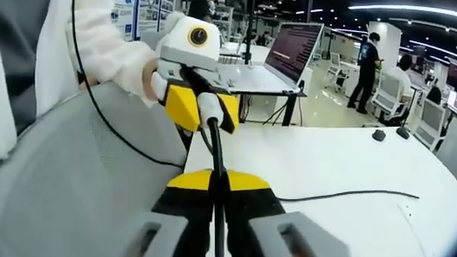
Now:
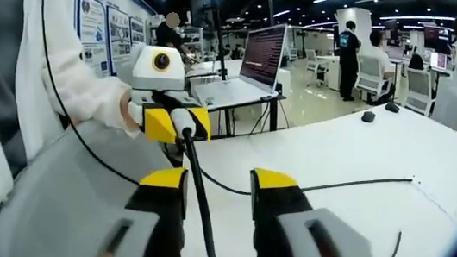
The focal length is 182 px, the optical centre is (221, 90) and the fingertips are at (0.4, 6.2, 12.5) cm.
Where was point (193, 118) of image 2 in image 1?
[222, 106]
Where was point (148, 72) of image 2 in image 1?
[181, 45]
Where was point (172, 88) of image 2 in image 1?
[202, 66]
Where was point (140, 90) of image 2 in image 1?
[167, 61]
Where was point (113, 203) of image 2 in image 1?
[120, 176]
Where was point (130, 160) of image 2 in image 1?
[141, 130]
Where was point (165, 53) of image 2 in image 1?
[204, 28]
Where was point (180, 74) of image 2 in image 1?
[215, 53]
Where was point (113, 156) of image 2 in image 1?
[125, 124]
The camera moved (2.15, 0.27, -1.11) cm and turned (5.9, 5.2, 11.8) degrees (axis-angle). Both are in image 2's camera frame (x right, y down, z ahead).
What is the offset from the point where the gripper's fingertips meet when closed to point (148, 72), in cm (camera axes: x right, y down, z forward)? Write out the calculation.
In image 1: (181, 45)
Lens distortion: too large to triangulate
Depth by eye ≈ 24.0 cm
Right of the camera ≈ -10.2 cm
Down from the camera ≈ -2.5 cm
From the fingertips = (right, down, depth) - fingertips = (-10.2, -2.5, 24.0) - (0.4, 6.2, 12.5) = (-10.6, -8.7, 11.5) cm
Between the fingers? no
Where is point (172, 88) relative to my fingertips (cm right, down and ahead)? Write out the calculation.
In image 1: (202, 66)
Lens distortion: too large to triangulate
Depth by eye ≈ 26.1 cm
Right of the camera ≈ -7.3 cm
Down from the camera ≈ -0.3 cm
From the fingertips = (right, down, depth) - fingertips = (-7.3, -0.3, 26.1) - (0.4, 6.2, 12.5) = (-7.7, -6.5, 13.6) cm
Between the fingers? no
